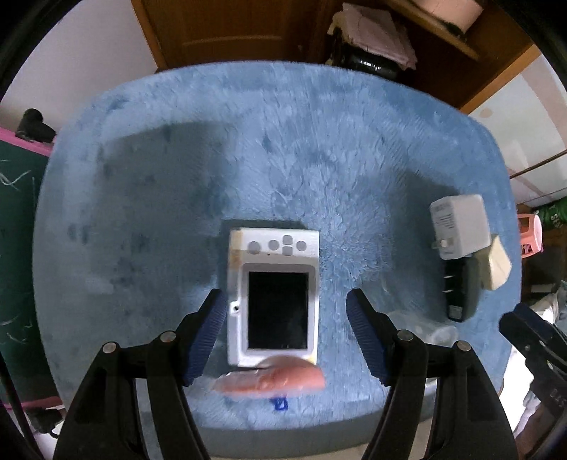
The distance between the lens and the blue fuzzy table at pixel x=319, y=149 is 162 millimeters.
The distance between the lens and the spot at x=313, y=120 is 165 millimeters.
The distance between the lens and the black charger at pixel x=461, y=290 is 138 millimeters.
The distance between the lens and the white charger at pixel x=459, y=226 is 135 millimeters.
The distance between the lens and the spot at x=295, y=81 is 170 millimeters.
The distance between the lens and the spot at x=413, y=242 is 159 millimeters.
